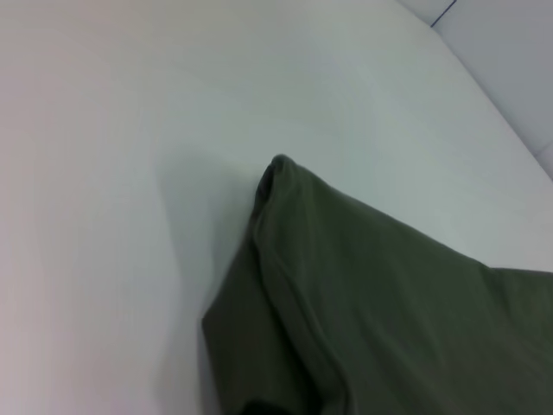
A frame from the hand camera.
Q: Given point x=71, y=37 and point x=292, y=130, return the one closer to the camera.
A: It's point x=71, y=37.
Q: Given point x=371, y=21 and point x=552, y=299, return the one closer to the camera.
A: It's point x=552, y=299.
Q: Given point x=112, y=189 and point x=461, y=33, return the one closer to the camera.
A: It's point x=112, y=189.
Q: Tell me the distance from the viewpoint to point x=107, y=268. (in inches)
A: That's 8.5 in.
